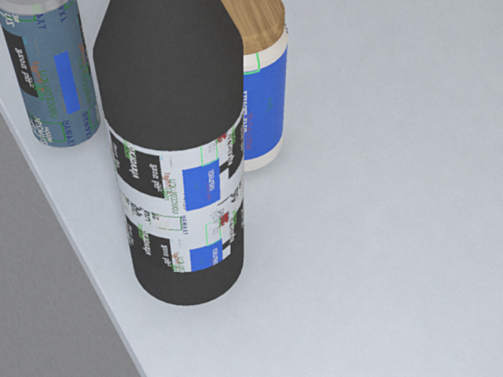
Q: Find how much deeper point 196,217 is than point 197,81 in this image.
A: 73mm.
Q: Point 45,254 or point 226,170: which one is nearer the camera?
A: Point 226,170.
Q: i need the depth for point 280,96
A: 549mm.
Q: Quick check: how far is point 462,152 from point 197,81?
A: 300mm.
Q: Find the depth of point 161,15.
A: 354mm.
Q: how far point 226,170 from point 45,254
A: 1174mm.
Q: How far from the camera would you say point 462,152 is?
A: 604mm.
Q: Please estimate how far point 161,15 lies from point 280,96.
A: 205mm.
